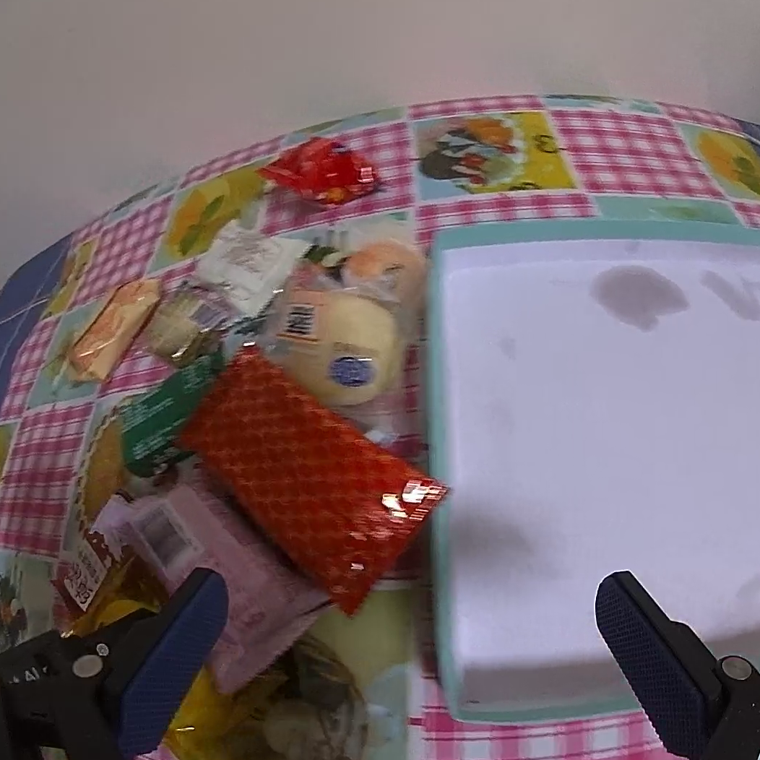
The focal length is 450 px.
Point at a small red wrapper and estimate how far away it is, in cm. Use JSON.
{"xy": [342, 505], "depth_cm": 16.5}
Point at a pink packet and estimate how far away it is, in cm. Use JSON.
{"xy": [238, 553], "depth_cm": 15.7}
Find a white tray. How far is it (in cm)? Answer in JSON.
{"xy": [698, 417], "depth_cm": 18.1}
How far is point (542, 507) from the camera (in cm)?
18.1
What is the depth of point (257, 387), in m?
0.190
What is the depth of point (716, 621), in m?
0.143
